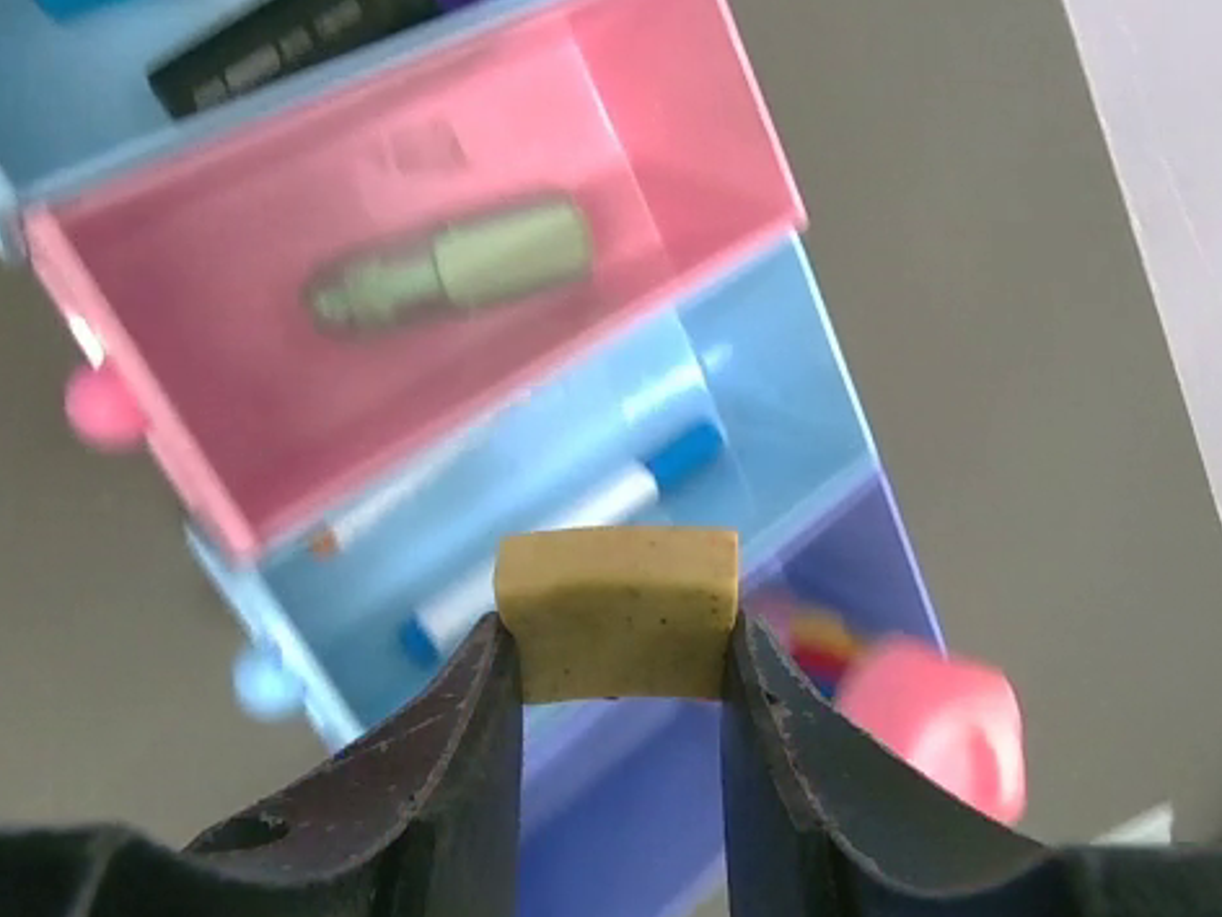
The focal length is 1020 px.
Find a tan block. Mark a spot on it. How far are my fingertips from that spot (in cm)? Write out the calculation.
Where the fingertips would meet: at (629, 636), depth ≈ 14.9 cm
Tan block: at (617, 607), depth ≈ 13.2 cm
Ahead = object depth - fingertip depth = 13.2 - 14.9 = -1.7 cm
Right of the fingertips ≈ -0.1 cm
Down from the fingertips ≈ -0.6 cm
Total distance = √(ahead² + right² + down²) = √((-1.7)² + (-0.1)² + (-0.6)²) = 1.8 cm
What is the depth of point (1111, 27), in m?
0.428
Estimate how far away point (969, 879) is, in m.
0.062
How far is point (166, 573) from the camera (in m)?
0.266
